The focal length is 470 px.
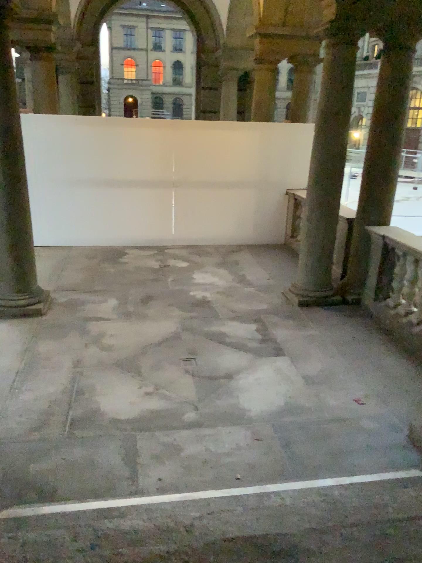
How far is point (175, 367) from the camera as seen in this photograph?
4.27 m

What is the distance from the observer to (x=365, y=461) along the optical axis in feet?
10.2

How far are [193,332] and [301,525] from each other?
2.92 meters

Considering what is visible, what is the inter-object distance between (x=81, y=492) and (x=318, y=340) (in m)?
2.87

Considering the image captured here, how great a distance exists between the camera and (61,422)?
3430mm

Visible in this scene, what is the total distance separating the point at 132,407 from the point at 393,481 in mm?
1933

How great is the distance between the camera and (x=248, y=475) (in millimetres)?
2939

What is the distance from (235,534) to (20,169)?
13.7ft

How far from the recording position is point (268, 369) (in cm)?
428

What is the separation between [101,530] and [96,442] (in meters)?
1.03

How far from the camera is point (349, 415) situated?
3.63 metres

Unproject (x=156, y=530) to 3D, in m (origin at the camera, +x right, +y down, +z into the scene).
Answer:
(-0.26, 1.22, 2.24)

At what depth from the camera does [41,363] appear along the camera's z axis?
4.21 metres

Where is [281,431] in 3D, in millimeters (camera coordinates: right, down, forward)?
(523, 1144, 3426)

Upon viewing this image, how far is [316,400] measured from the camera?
3.83 metres

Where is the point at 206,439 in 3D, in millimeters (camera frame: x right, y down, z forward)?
(-25, 1165, 3305)

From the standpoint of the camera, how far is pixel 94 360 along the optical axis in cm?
430
